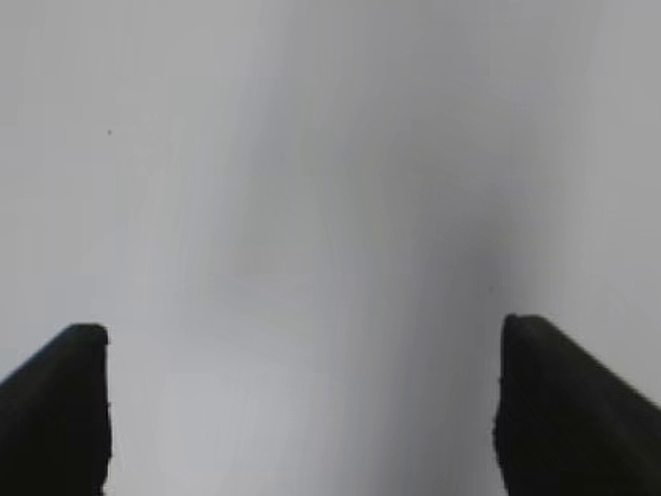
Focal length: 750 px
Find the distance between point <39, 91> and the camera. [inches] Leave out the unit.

12.4

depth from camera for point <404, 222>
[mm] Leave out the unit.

323

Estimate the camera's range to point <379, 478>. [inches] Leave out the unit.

12.7

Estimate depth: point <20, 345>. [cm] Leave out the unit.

31.3

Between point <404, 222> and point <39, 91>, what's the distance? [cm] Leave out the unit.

16.3

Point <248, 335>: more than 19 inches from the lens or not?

No

